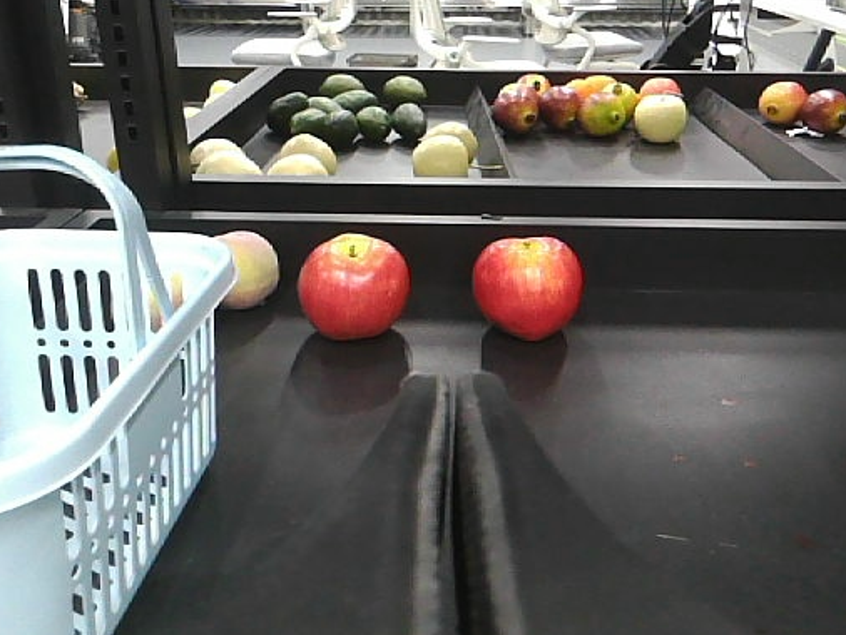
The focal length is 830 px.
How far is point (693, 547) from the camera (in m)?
0.493
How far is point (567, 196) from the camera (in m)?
0.919
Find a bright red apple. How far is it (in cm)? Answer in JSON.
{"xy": [515, 116], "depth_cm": 134.8}
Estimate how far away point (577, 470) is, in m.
0.564
